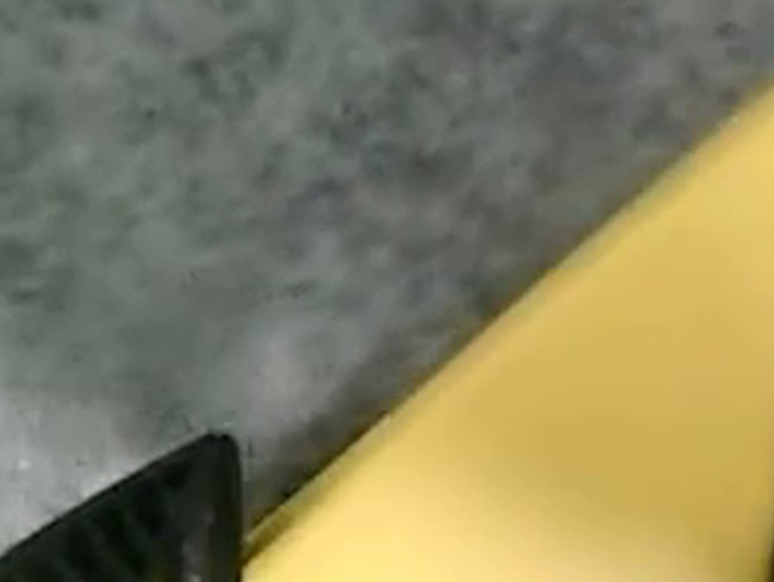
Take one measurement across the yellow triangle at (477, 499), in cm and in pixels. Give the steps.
Actual span ≈ 3.7 cm
Edge pixels: (318, 480), (772, 536)
Span in pixels = √((772 − 318)² + (536 − 480)²) = 457 px
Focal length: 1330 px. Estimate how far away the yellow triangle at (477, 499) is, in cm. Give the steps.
Depth = focal length × actual span / span in pixels = 1330 × 3.7 / 457 = 10.8 cm
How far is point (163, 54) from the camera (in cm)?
10.6
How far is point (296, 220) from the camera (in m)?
0.108
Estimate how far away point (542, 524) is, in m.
0.109
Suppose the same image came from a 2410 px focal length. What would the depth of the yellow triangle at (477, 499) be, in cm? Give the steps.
Depth = focal length × actual span / span in pixels = 2410 × 3.7 / 457 = 19.5 cm
